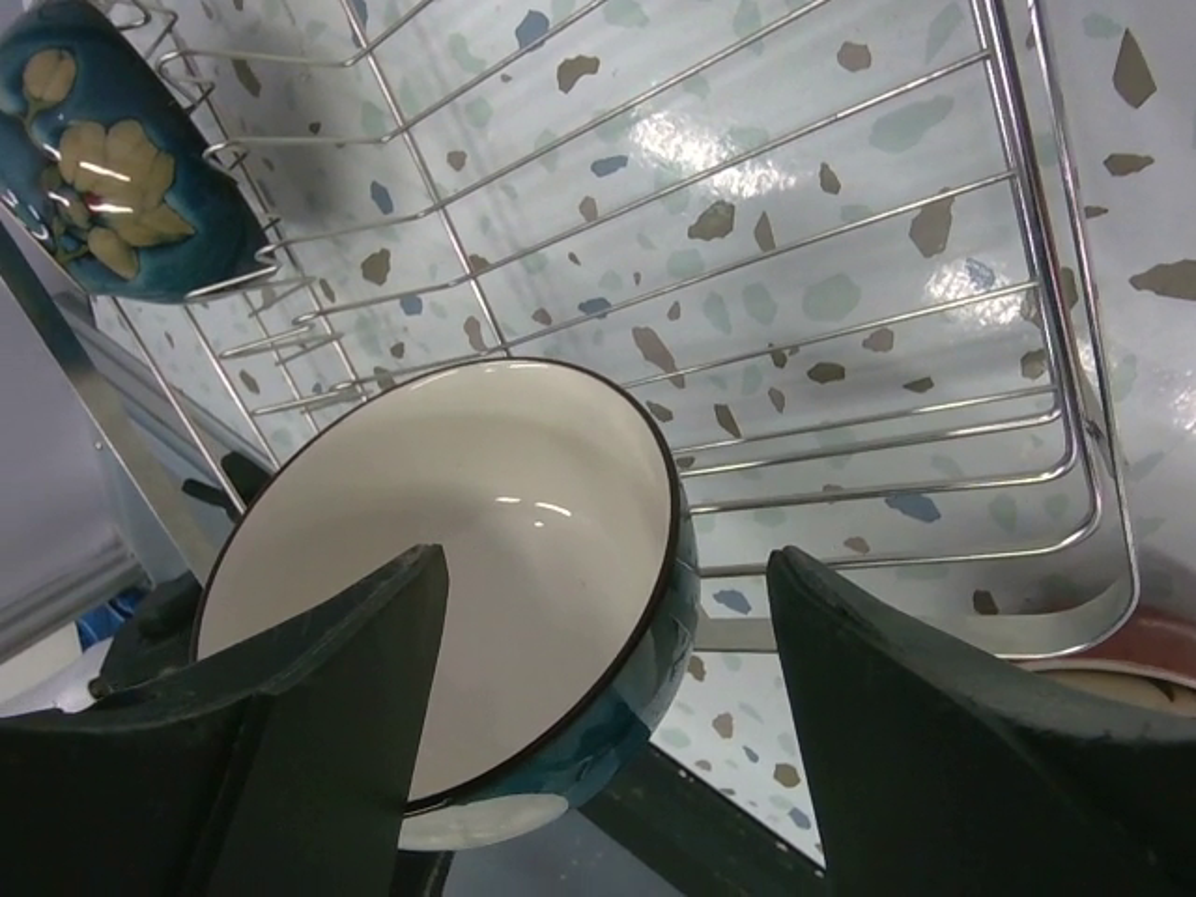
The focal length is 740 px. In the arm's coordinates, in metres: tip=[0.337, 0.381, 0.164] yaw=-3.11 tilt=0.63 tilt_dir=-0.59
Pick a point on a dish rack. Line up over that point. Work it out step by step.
Dish rack: pixel (795, 215)
Going straight down, the gripper lands at: (671, 482)
Offset right in the image ~ -0.015 m (measured in the arm's xy plane; from this camera angle, the point appears right of the landing spot)
Offset up in the image ~ 0.036 m
Image right, in the arm's axes = (cos(yaw), sin(yaw)) = (cos(-3.11), sin(-3.11)) = (-1.000, -0.032)
Image up, in the arm's axes = (-sin(yaw), cos(yaw)) = (0.032, -1.000)
Move = offset right * image right + offset up * image up = -0.015 * (-1.000, -0.032) + 0.036 * (0.032, -1.000) = (0.016, -0.036) m
New position = tip + move = (0.337, 0.381) + (0.016, -0.036) = (0.353, 0.345) m
Distance to move = sqrt(0.016**2 + (-0.036)**2) = 0.039 m
Already lined up (within 0.02 m)? 0.039 >= 0.02, so no
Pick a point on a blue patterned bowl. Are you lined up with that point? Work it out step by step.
Blue patterned bowl: pixel (109, 182)
Going straight down, the gripper lands at: (671, 482)
Offset right in the image ~ -0.231 m
Offset up in the image ~ 0.046 m
Image right, in the arm's axes = (cos(yaw), sin(yaw)) = (cos(-3.11), sin(-3.11)) = (-1.000, -0.032)
Image up, in the arm's axes = (-sin(yaw), cos(yaw)) = (0.032, -1.000)
Move = offset right * image right + offset up * image up = -0.231 * (-1.000, -0.032) + 0.046 * (0.032, -1.000) = (0.232, -0.039) m
New position = tip + move = (0.337, 0.381) + (0.232, -0.039) = (0.569, 0.342) m
Distance to move = sqrt(0.232**2 + (-0.039)**2) = 0.235 m
Lined up (within 0.02 m)? 0.235 >= 0.02, so no
